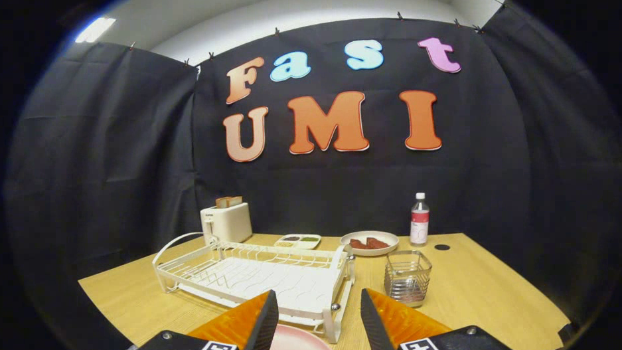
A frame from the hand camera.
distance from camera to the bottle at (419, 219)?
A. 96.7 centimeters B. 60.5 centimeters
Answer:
B. 60.5 centimeters
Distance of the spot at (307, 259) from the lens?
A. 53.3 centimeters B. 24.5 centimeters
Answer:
A. 53.3 centimeters
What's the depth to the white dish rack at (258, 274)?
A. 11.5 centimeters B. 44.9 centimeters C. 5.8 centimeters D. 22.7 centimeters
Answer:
B. 44.9 centimeters
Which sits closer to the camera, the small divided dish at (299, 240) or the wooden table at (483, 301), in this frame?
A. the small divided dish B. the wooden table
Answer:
B. the wooden table
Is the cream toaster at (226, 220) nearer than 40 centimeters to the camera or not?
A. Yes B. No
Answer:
B. No
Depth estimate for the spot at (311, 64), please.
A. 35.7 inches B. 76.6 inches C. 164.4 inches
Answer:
A. 35.7 inches
